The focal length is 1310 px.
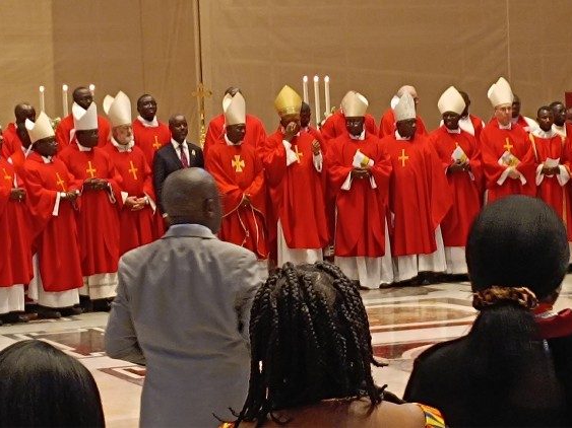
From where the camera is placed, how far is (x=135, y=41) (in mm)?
19364

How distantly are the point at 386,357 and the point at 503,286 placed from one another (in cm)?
656

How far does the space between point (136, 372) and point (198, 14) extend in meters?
9.38

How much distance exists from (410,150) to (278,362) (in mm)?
11407

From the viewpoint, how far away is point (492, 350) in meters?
2.79

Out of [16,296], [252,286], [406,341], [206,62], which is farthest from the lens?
[206,62]

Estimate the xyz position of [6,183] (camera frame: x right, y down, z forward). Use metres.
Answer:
(-2.63, -0.29, 12.42)

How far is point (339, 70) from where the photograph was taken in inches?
732

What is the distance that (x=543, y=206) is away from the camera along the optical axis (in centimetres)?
296

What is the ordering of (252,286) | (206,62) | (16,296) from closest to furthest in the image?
(252,286), (16,296), (206,62)

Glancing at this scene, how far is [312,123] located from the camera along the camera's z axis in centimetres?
1740

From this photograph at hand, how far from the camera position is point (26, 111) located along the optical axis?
1323cm

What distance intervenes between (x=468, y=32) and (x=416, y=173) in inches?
225

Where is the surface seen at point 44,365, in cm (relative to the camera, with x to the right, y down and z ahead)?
(-41, 26, 224)

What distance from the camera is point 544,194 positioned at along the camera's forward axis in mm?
14951

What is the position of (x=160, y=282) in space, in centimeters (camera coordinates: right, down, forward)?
(-44, 24, 459)

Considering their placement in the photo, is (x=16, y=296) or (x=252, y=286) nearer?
(x=252, y=286)

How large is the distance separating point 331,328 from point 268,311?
173 millimetres

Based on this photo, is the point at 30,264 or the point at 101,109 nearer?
the point at 30,264

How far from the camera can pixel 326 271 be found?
311 cm

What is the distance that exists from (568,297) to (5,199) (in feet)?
17.7

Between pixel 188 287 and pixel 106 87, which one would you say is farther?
pixel 106 87

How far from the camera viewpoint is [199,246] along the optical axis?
4597 millimetres
